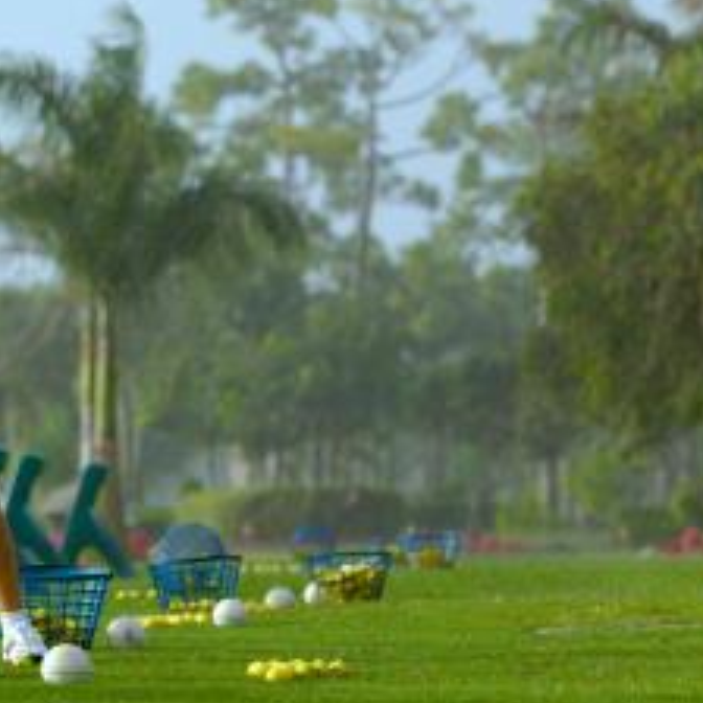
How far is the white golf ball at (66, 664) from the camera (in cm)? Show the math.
Edge pixels: (40, 665), (93, 665)
Real size ≈ 15.3 cm
Size in the image = 93 - 40 = 53 px
Focal length ≈ 2920 px
Distance = focal length · real size / size in the image = 2920 · 15.3 / 53 = 842.9 cm
